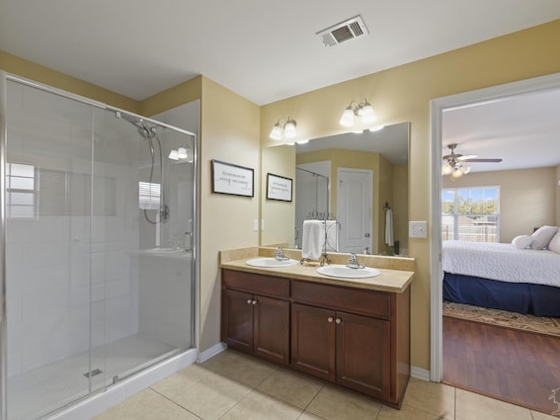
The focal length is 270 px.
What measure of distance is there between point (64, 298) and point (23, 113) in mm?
1471

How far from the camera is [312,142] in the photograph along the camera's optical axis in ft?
8.65

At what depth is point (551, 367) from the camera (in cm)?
214

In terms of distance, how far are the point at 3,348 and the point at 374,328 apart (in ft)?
6.58

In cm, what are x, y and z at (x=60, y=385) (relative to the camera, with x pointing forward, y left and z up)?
(193, 152, -122)

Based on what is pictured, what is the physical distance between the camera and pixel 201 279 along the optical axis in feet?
7.77

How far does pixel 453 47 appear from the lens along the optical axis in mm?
1910

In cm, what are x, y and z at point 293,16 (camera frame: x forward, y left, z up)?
(166, -9, 119)

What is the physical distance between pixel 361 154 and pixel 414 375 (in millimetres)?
1824

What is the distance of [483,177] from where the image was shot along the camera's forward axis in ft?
20.5

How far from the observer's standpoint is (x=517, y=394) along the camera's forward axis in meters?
1.82

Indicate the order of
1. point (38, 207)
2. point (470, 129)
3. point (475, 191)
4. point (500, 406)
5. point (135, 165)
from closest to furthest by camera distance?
point (500, 406), point (38, 207), point (135, 165), point (470, 129), point (475, 191)

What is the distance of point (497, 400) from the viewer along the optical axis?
69.5 inches

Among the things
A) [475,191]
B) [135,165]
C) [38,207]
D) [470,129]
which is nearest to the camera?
[38,207]

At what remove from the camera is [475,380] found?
6.51 feet

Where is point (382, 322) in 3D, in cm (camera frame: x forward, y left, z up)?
(169, -66, -71)

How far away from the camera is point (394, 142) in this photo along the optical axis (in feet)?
7.27

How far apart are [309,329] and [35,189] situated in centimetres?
229

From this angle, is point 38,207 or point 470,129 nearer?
point 38,207

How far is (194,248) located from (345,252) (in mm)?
1345

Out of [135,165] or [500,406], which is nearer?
[500,406]

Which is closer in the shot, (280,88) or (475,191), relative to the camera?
(280,88)

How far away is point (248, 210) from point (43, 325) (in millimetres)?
1898
